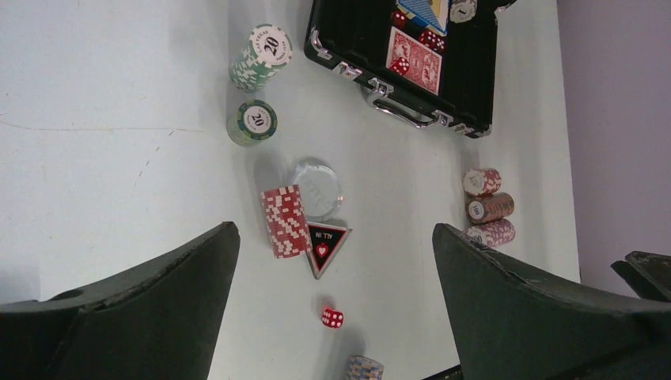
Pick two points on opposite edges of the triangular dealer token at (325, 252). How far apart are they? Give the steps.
True span ≈ 5.5 cm
Opposite edges: (321, 275), (330, 226)
Span in pixels = sqrt((330 - 321)^2 + (275 - 226)^2) = 50 px
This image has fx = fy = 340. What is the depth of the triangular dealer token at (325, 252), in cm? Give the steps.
Distance = focal length * true span / span in pixels = 340 * 5.5 / 50 = 37.4 cm
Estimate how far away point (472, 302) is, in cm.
10.6
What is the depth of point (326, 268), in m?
0.385
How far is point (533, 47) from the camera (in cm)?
64.6
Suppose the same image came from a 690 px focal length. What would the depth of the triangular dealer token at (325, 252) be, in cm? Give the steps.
Distance = focal length * true span / span in pixels = 690 * 5.5 / 50 = 75.9 cm
